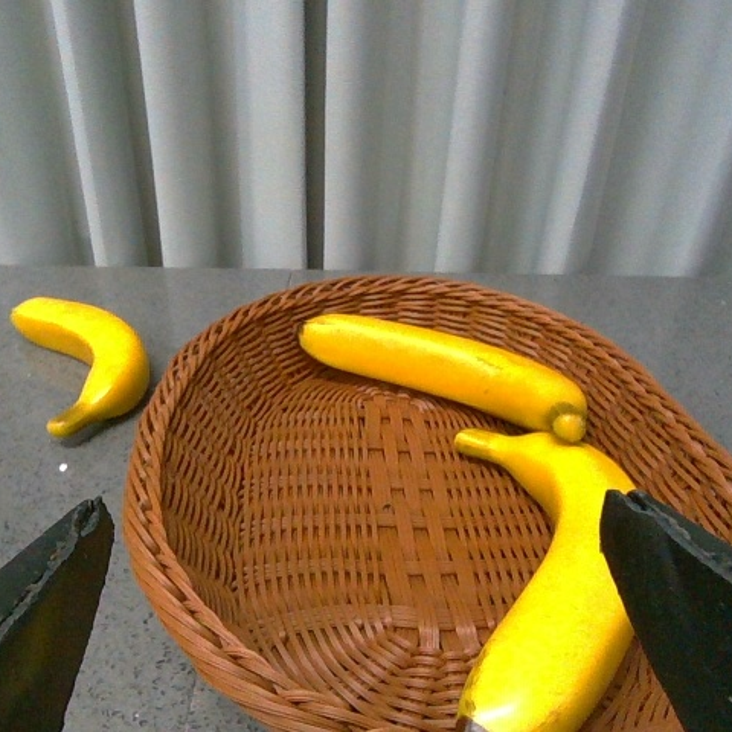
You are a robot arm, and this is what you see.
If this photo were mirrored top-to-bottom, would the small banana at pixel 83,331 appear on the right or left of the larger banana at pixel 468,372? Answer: left
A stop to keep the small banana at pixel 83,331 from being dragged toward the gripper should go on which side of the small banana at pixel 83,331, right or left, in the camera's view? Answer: right
